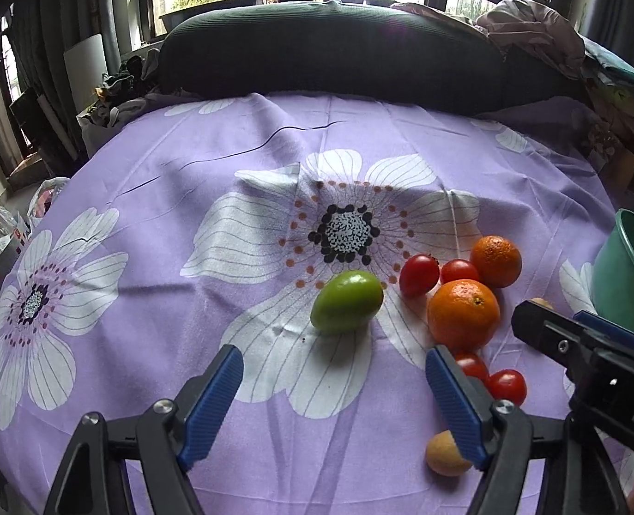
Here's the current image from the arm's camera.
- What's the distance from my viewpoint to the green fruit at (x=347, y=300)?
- 15.5cm.
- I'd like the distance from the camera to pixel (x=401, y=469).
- I'd say 11.0cm.
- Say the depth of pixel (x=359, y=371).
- It's roughly 15.2cm from the lens.
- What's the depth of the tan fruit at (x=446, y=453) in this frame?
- 10.2cm from the camera.
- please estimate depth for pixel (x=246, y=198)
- Pixel (x=246, y=198) sits about 21.3cm away.
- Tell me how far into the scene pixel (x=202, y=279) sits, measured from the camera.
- About 15.8cm.
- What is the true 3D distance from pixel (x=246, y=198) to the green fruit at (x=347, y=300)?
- About 11.6cm.
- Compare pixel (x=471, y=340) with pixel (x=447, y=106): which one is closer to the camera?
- Pixel (x=471, y=340).
